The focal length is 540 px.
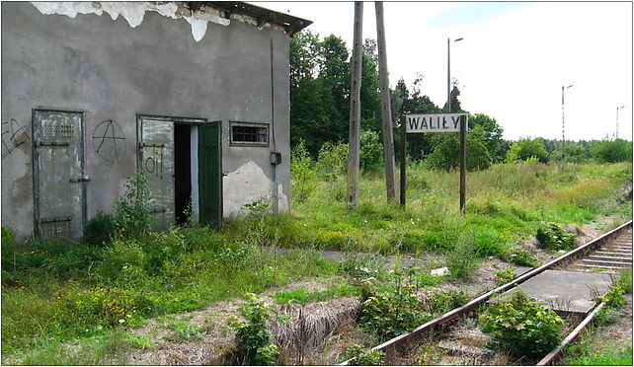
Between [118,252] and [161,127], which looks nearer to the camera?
[118,252]

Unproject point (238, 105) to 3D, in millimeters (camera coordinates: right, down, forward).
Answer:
(-1967, -1967, 13594)

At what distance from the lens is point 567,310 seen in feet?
23.7

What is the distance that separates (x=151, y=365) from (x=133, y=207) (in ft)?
19.0

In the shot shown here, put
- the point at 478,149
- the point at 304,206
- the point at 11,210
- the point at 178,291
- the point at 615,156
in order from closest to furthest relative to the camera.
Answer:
the point at 178,291
the point at 11,210
the point at 304,206
the point at 478,149
the point at 615,156

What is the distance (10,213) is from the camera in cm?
973

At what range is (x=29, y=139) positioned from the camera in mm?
9984

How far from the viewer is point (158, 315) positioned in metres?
6.61

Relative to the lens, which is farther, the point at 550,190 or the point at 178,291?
the point at 550,190

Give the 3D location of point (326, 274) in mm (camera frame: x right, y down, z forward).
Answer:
(153, 1488, 8836)

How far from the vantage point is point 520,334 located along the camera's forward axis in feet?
19.6

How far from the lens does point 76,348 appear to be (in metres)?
5.35

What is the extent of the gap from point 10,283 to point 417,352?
5.83 meters

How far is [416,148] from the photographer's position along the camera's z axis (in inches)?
2285

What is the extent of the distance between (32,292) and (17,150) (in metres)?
3.66

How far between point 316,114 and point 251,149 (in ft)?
119

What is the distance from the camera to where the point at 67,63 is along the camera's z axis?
10508mm

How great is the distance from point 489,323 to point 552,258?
518cm

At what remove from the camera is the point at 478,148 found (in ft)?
116

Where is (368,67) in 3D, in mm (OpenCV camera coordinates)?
(5342, -11957, 55906)

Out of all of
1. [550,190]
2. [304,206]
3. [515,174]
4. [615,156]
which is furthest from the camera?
[615,156]

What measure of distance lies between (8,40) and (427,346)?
883cm

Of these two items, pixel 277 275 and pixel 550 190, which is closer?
pixel 277 275
